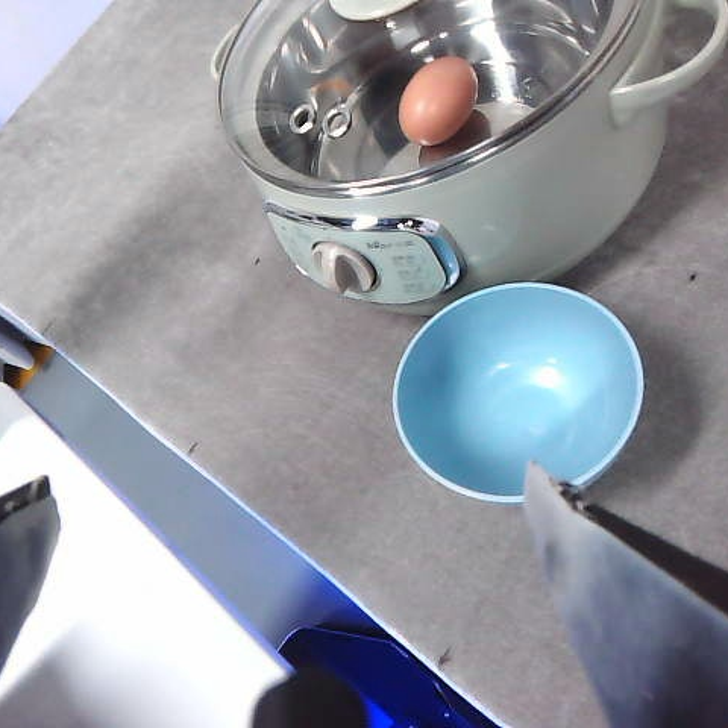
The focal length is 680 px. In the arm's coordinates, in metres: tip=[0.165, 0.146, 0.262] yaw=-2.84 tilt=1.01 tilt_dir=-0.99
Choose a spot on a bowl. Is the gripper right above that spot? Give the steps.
Bowl: at (524, 372)
Spot straight below the gripper: (499, 687)
Gap right in the picture ≈ 0.040 m
Gap up in the picture ≈ 0.157 m
Picture right, in the arm's axes = (cos(yaw), sin(yaw)) = (cos(-2.84), sin(-2.84)) = (-0.955, -0.297)
Picture up, in the arm's axes = (-sin(yaw), cos(yaw)) = (0.297, -0.955)
Move = gap right × picture right + gap up × picture up = 0.040 × (-0.955, -0.297) + 0.157 × (0.297, -0.955) = (0.008, -0.162) m
Target = tip + move = (0.165, 0.146) + (0.008, -0.162) = (0.173, -0.016) m
Distance to move = √(0.008² + (-0.162)²) = 0.162 m
Lined up (within 0.02 m)? 0.162 ≥ 0.02, so no
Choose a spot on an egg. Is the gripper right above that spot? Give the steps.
Egg: at (436, 102)
Spot straight below the gripper: (499, 687)
Gap right in the picture ≈ 0.023 m, ignoring height (the point only appears left of the landing spot because of the viewpoint)
Gap up in the picture ≈ 0.306 m
Picture right, in the arm's axes = (cos(yaw), sin(yaw)) = (cos(-2.84), sin(-2.84)) = (-0.955, -0.297)
Picture up, in the arm's axes = (-sin(yaw), cos(yaw)) = (0.297, -0.955)
Move = gap right × picture right + gap up × picture up = 0.023 × (-0.955, -0.297) + 0.306 × (0.297, -0.955) = (0.069, -0.299) m
Target = tip + move = (0.165, 0.146) + (0.069, -0.299) = (0.234, -0.153) m
Distance to move = √(0.069² + (-0.299)²) = 0.307 m
Lined up (within 0.02 m)? 0.307 ≥ 0.02, so no
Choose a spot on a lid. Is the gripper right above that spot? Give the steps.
Lid: at (314, 79)
Spot straight below the gripper: (499, 687)
Gap right in the picture ≈ -0.050 m
Gap up in the picture ≈ 0.349 m
Picture right, in the arm's axes = (cos(yaw), sin(yaw)) = (cos(-2.84), sin(-2.84)) = (-0.955, -0.297)
Picture up, in the arm's axes = (-sin(yaw), cos(yaw)) = (0.297, -0.955)
Move = gap right × picture right + gap up × picture up = -0.050 × (-0.955, -0.297) + 0.349 × (0.297, -0.955) = (0.151, -0.318) m
Target = tip + move = (0.165, 0.146) + (0.151, -0.318) = (0.316, -0.172) m
Distance to move = √(0.151² + (-0.318)²) = 0.352 m
Lined up (within 0.02 m)? 0.352 ≥ 0.02, so no
